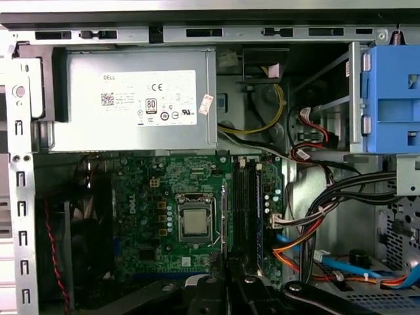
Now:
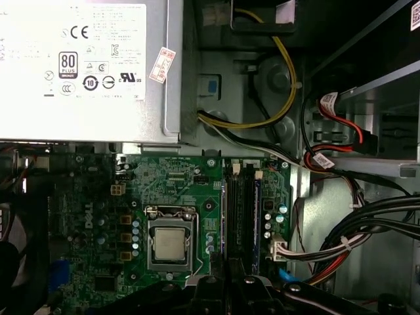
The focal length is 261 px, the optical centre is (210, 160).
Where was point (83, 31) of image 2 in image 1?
[159, 87]
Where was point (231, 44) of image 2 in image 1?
[234, 71]
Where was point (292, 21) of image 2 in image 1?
[277, 76]
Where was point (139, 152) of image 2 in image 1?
[168, 154]
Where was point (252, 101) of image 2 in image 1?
[251, 112]
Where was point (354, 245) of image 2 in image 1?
[327, 211]
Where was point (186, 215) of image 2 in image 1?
[206, 199]
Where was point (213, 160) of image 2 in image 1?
[224, 157]
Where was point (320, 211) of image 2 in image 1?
[305, 192]
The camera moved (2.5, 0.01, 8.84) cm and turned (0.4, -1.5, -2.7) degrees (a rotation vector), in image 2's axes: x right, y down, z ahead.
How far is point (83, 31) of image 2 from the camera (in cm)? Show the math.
Same point in image 1: (159, 87)
Lens distortion: small
Corrected for the turn = (159, 87) rotated by (-0.4, 1.5, 2.7) degrees = (170, 87)
Parallax in x = 170 − 83 = 87 px
Pixels from centre = 170 − 210 = -40 px
Depth = (focal length × move right − pixels from centre × move ahead) / parallax = (261 × 2.5 − (-40) × 8.84) / 87 = (652.5 − (-353.6)) / 87 = 1006.1 / 87 = 11.6 cm
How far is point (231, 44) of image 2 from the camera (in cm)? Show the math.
Same point in image 1: (234, 71)
Lens distortion: small
Corrected for the turn = (234, 71) rotated by (-0.4, 1.5, 2.7) degrees = (245, 74)
Parallax in y = 74 − 44 = 30 px
Pixels from centre = 74 − 160 = -86 px
Depth = (focal length × move down − pixels from centre × move ahead) / parallax = (261 × 0.01 − (-86) × 8.84) / 30 = (2.61 − (-760.24)) / 30 = 762.85 / 30 = 25.4 cm
